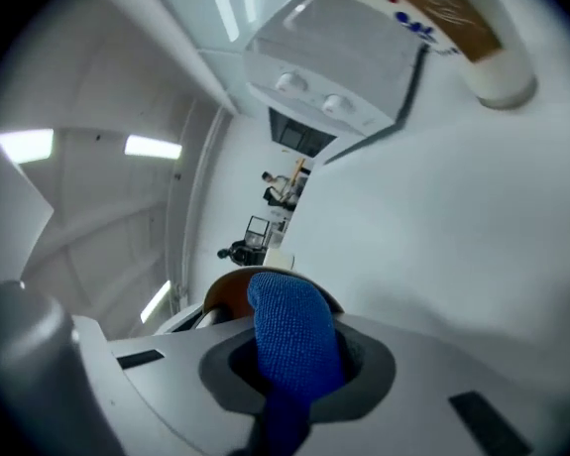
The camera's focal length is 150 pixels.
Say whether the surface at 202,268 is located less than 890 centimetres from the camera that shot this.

yep

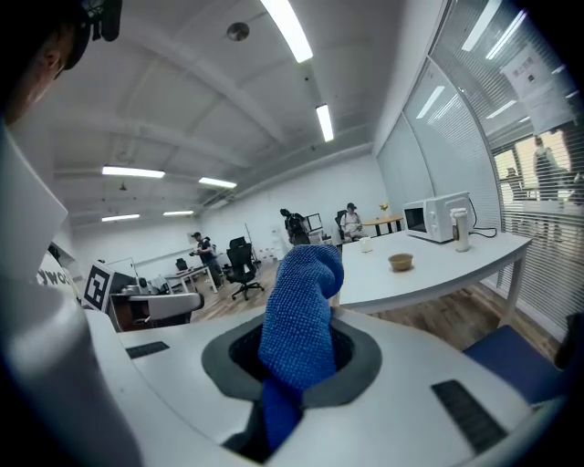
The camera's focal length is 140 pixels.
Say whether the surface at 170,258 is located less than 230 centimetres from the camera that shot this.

nope

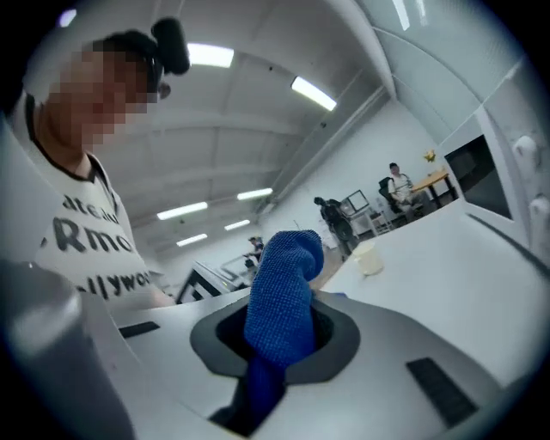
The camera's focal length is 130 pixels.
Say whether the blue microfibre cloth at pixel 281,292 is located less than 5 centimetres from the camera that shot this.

nope

